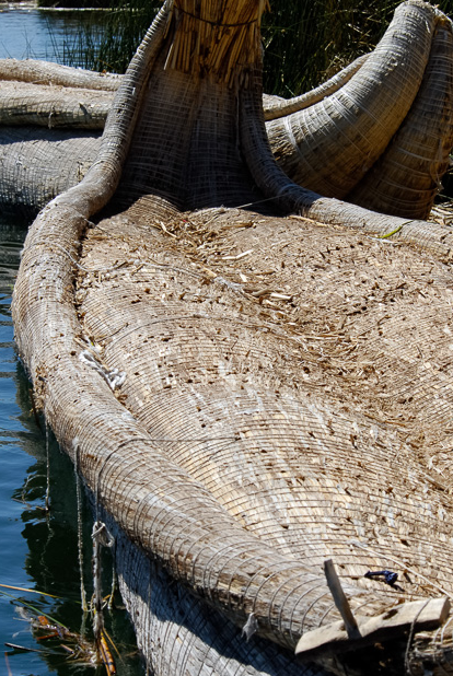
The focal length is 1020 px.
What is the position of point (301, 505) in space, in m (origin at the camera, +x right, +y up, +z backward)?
(0.18, -0.41, -2.52)

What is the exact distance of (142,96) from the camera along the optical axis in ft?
17.5

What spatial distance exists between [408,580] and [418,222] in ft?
8.57

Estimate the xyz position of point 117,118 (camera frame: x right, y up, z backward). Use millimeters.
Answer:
(-557, 1123, -5251)

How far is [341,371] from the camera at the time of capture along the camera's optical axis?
342cm

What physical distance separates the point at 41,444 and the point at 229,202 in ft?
5.56

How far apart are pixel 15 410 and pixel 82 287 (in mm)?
789

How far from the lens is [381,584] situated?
2.21m

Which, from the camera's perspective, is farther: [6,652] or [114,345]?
[114,345]

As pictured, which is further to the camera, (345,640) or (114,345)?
(114,345)

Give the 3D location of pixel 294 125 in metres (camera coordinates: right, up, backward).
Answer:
(0.38, 1.20, -5.75)

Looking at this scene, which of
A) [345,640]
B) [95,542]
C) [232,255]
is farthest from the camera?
[232,255]

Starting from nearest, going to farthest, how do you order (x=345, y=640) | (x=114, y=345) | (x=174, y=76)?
(x=345, y=640) → (x=114, y=345) → (x=174, y=76)

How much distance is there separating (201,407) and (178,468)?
43 centimetres

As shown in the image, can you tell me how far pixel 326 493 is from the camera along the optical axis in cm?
259

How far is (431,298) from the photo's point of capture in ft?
12.2

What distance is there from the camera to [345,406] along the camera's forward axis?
10.3ft

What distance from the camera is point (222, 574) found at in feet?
6.72

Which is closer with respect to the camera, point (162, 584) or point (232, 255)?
point (162, 584)

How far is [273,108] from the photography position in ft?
20.1

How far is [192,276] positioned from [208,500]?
5.90 feet

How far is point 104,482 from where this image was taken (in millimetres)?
2570

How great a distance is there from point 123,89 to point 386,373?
2577 millimetres
